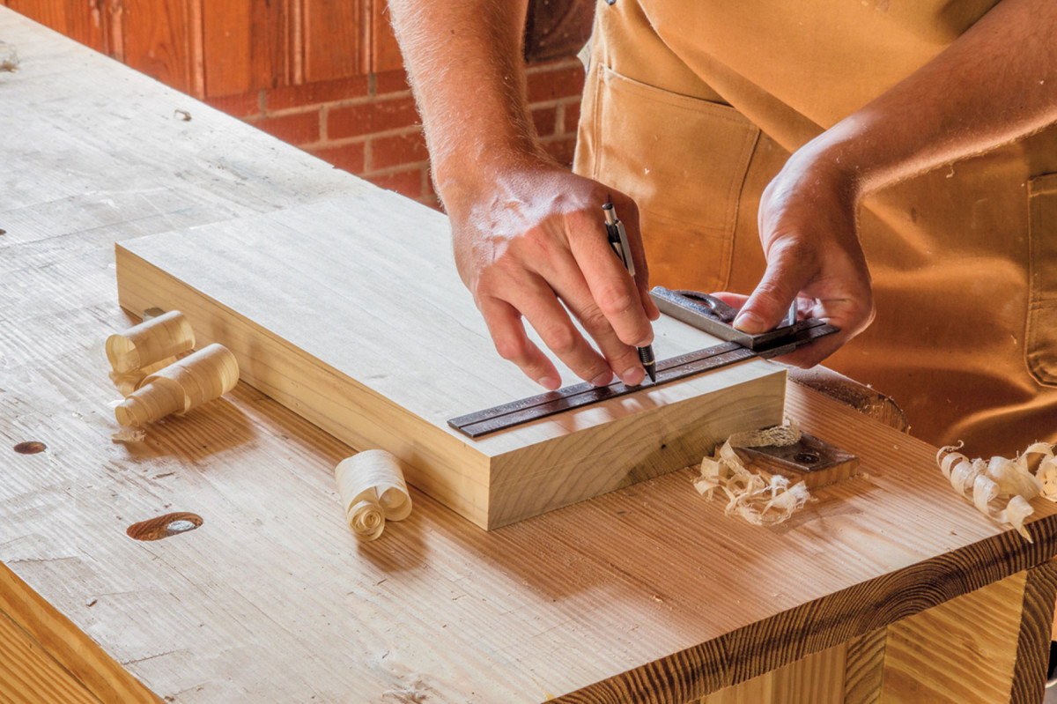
Input: is the camera less than 200 cm away from the surface at (313,406)
(yes/no)
Output: yes
Input: the depth at the steel ruler blade (centimetres)? No need to be exact.
Output: 121
Input: How far is the wooden board @ (423,354) from me, looking through this camera (centimetres)? No need to be exact.
Output: 125
Input: Less than 79 cm between the lens and the surface at (637,341)? (yes/no)
Output: no
Input: how far away is the surface at (209,412) from the camera in this shot
[centimetres] No need to be exact.
Output: 126
Input: From where this photo was taken, how far away is the surface at (604,430) (centimetres)? No need to be exact.
Output: 116
Input: How far do you reckon the wooden board @ (423,354) is from the surface at (209,412) (centimetres)? No need to be exact.
Output: 16
